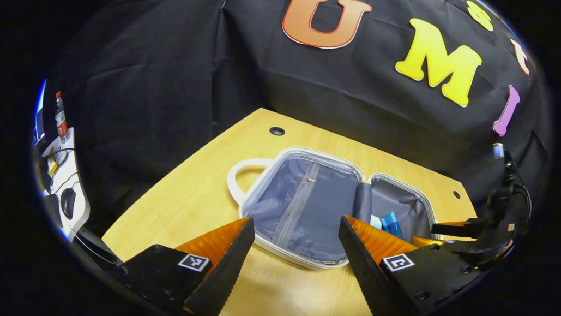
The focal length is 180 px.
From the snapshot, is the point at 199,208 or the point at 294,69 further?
the point at 294,69

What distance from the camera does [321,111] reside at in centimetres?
60.4

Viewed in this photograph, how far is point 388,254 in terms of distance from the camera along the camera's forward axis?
74 millimetres

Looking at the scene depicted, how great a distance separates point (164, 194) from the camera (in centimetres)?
28.7

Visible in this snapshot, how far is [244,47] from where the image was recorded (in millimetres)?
522

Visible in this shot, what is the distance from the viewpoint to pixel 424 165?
1.842ft

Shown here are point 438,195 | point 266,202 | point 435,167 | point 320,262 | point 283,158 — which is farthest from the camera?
point 435,167

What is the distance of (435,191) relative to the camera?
17.66 inches

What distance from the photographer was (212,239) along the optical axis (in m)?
0.103

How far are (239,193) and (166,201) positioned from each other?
0.161 m

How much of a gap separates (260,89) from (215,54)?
10.53 inches

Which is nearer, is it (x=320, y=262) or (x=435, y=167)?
(x=320, y=262)

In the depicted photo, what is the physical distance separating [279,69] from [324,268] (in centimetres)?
65.8

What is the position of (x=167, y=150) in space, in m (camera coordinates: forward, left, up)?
(0.655, 0.512, 0.029)

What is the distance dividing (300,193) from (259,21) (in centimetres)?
66.3

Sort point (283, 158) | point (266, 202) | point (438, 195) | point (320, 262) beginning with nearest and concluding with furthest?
point (320, 262) → point (266, 202) → point (283, 158) → point (438, 195)

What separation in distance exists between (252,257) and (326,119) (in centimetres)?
56.2

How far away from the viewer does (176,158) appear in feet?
2.325

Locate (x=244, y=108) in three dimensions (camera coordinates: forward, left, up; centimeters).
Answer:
(71.4, 16.1, 24.1)

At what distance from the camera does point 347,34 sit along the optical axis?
1.295 ft

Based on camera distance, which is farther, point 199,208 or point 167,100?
point 167,100

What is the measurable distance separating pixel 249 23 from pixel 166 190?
659 millimetres

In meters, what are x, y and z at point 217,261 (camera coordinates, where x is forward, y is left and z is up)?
(0.078, 0.038, -0.068)
